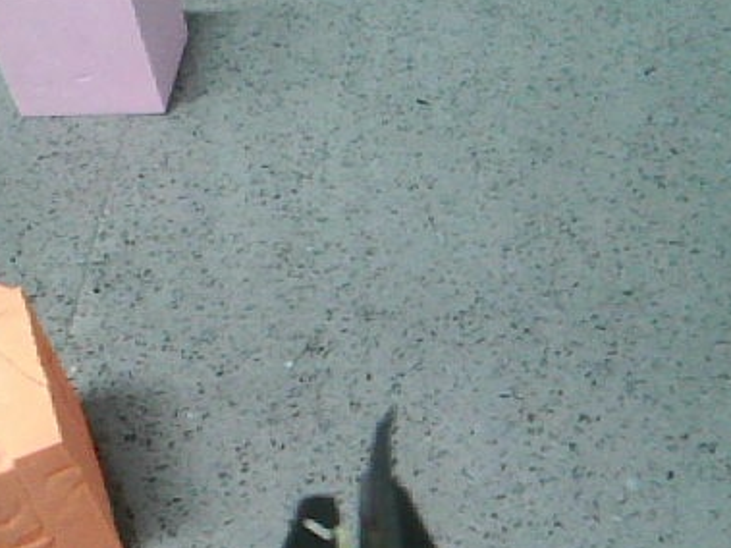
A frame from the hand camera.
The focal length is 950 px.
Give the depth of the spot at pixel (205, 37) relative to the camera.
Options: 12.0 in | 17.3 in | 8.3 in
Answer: 17.3 in
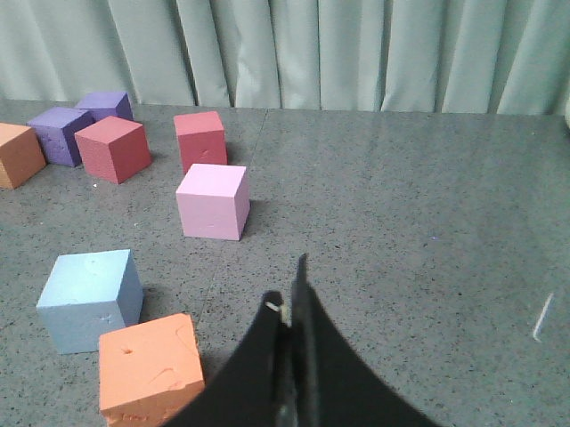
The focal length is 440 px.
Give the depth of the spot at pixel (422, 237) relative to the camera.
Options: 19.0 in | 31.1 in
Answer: 19.0 in
